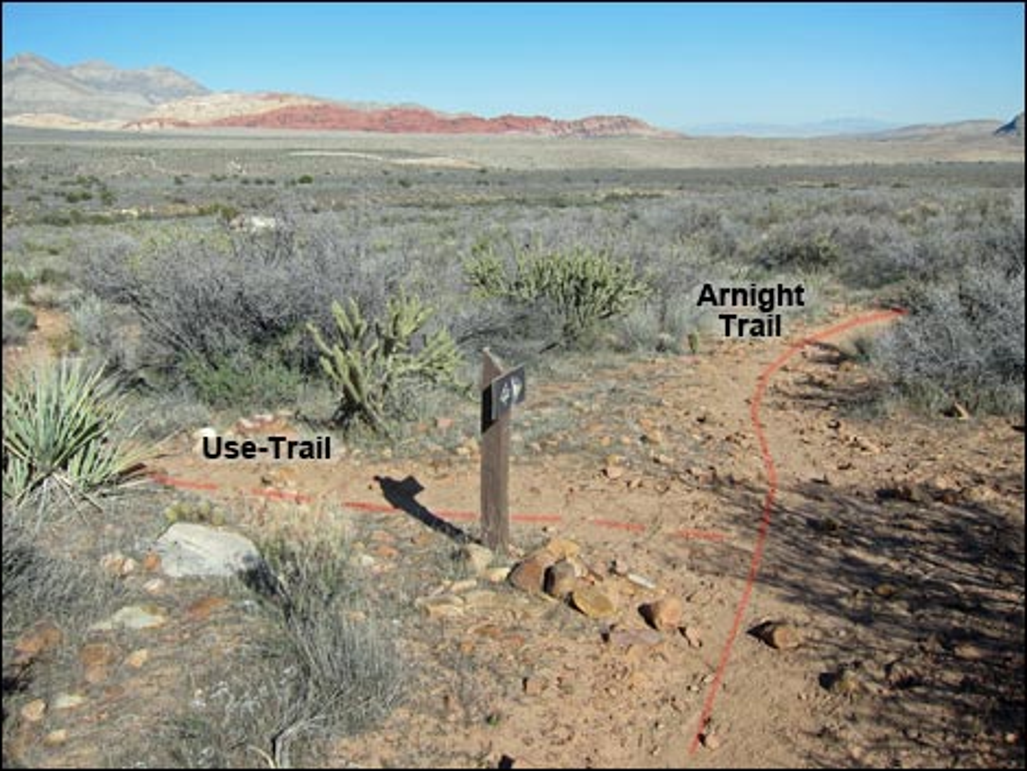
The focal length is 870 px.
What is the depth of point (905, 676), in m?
3.806
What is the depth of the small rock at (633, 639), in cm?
418.2
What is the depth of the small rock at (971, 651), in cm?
400.0
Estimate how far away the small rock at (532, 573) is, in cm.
464.8
